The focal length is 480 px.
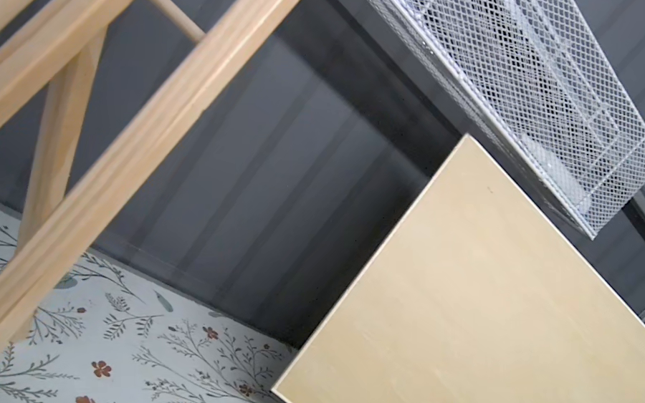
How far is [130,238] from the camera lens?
1.842ft

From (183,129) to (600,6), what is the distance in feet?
1.734

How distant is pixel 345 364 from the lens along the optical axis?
0.432 m

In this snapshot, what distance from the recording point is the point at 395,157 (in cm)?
58.3

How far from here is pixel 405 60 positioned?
0.540 metres

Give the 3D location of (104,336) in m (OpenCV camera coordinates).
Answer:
(-0.188, 0.113, 0.430)

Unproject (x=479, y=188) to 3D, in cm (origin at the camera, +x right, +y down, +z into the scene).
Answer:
(15.6, -1.0, 47.0)

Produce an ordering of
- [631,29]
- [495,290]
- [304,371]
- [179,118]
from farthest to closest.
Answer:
[631,29], [495,290], [304,371], [179,118]

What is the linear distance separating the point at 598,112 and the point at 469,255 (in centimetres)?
17.7

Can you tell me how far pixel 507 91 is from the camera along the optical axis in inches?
17.04

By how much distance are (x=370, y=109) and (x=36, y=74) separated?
37.6 cm

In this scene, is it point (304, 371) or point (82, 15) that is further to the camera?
point (304, 371)

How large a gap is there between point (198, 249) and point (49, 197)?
0.288m

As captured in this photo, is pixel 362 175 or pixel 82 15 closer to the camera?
pixel 82 15

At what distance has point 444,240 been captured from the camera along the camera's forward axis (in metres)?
0.459

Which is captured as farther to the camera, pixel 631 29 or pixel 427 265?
pixel 631 29

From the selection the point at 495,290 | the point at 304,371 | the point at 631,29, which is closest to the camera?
the point at 304,371

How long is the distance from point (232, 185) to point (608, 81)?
15.46 inches

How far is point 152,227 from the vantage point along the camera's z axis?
0.561 metres

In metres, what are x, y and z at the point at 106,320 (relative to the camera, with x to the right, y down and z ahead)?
(-0.193, 0.104, 0.449)

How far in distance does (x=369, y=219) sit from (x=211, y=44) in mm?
414

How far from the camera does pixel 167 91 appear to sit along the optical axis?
212mm

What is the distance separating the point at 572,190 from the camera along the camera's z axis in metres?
0.489
